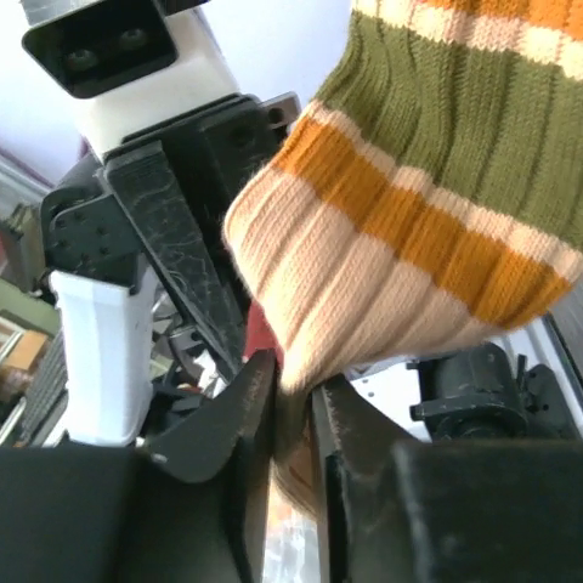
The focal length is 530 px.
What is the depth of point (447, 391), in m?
0.375
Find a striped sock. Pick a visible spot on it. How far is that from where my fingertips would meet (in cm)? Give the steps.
Where the fingertips would meet: at (289, 361), depth ≈ 14.9 cm
Striped sock: at (422, 218), depth ≈ 11.9 cm
Forward = object depth - fingertip depth = 11.9 - 14.9 = -3.0 cm
Right of the fingertips ≈ 3.1 cm
Down from the fingertips ≈ -3.6 cm
Straight-line distance = √(forward² + right² + down²) = √((-3.0)² + 3.1² + (-3.6)²) = 5.6 cm
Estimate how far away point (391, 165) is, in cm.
12.1
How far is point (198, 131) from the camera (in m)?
0.177
